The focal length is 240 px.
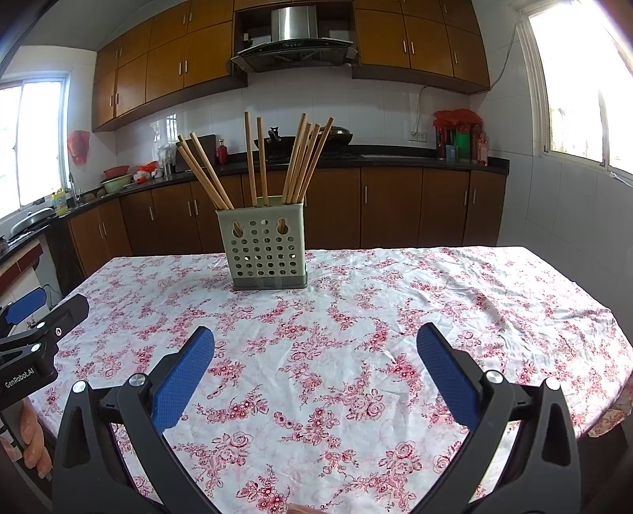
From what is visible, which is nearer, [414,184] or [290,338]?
[290,338]

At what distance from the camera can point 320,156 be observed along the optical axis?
1518 millimetres

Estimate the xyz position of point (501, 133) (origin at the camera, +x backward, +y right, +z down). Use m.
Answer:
(-1.306, 1.445, -0.962)

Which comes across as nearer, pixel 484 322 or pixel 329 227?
pixel 484 322

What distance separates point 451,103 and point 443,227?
4.037ft

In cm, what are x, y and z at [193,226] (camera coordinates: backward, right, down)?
(-158.3, -87.3, -21.8)

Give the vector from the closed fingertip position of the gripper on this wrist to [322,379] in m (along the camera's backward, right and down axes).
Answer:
(-0.106, 0.005, 0.093)

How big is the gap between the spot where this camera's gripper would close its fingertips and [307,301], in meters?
0.245

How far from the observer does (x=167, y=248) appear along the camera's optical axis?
5.447 ft

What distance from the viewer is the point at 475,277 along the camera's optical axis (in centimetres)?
40.3

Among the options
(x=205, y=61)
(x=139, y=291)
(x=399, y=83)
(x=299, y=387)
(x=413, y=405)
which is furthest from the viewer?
(x=399, y=83)

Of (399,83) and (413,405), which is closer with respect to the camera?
(413,405)

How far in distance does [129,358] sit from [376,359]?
0.324 metres

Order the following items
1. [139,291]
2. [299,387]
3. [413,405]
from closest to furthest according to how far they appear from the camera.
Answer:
[413,405], [299,387], [139,291]

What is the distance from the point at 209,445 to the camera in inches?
6.17

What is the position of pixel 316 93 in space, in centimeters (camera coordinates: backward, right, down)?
(-169.0, 0.6, -134.1)

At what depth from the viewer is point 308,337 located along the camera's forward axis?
0.296 metres

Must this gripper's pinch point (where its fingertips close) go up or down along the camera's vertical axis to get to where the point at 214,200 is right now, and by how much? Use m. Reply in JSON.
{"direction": "up", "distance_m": 0.119}

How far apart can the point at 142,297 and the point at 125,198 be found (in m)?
1.745

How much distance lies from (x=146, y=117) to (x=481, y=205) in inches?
122.80

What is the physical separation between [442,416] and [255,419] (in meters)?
0.181

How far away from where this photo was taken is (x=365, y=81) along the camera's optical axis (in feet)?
5.339

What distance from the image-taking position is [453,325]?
0.946ft

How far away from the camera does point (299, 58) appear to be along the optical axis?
1378 mm

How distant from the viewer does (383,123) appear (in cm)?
177.9

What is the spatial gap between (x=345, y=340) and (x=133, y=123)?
2.852 meters

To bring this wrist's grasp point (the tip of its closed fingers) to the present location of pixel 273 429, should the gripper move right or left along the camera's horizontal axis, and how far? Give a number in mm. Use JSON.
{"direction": "left", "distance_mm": 40}
